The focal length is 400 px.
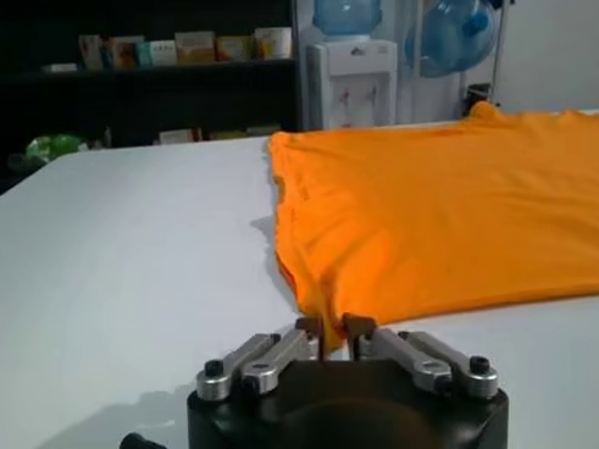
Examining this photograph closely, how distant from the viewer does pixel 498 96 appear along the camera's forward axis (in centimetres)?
198.5

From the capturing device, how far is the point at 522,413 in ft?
0.57

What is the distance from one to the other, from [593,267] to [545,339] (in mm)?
91

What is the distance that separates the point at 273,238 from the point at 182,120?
5.350ft

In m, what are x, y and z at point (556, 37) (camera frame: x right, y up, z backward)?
(1.248, 0.906, -1.885)

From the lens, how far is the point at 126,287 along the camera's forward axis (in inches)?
11.31

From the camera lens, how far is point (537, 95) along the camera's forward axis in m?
2.01

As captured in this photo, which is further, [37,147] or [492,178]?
[37,147]

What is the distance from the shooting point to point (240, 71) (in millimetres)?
1747

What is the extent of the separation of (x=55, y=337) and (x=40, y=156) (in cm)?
164.0

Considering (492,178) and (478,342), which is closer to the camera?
(478,342)

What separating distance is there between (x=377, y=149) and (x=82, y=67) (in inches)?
63.38

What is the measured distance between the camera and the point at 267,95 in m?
1.80

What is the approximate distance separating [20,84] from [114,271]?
1.82 m

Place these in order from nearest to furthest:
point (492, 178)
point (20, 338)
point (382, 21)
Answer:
point (20, 338) → point (492, 178) → point (382, 21)

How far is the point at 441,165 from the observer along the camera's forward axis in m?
0.46

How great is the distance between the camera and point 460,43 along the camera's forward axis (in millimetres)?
1430

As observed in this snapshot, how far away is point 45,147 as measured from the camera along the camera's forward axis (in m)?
1.60

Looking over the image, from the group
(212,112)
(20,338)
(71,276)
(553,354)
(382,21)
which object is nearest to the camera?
(553,354)

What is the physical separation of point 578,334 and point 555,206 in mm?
171

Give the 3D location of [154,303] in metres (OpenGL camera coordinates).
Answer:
(-0.096, -0.052, -0.268)

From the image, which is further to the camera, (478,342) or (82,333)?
(82,333)

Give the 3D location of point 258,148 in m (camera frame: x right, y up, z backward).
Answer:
(-0.060, 0.110, -0.587)
